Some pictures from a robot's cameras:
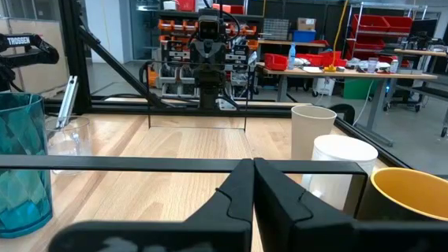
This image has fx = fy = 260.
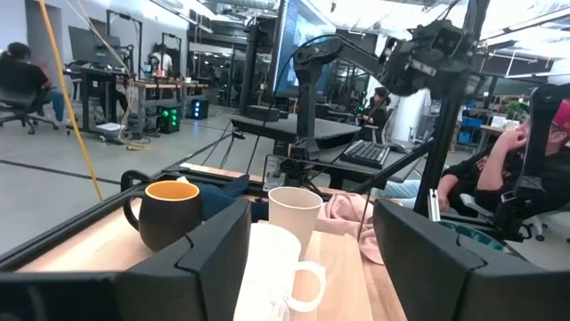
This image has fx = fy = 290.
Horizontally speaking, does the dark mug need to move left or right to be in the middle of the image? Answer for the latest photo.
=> right
